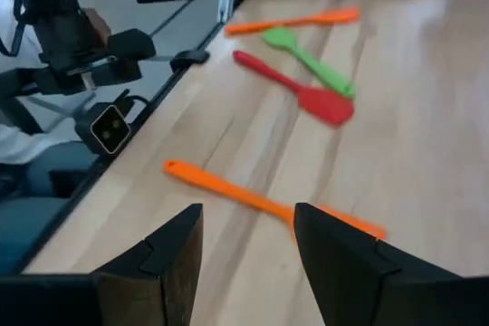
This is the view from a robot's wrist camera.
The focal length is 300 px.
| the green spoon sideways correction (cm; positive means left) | -7.8 |
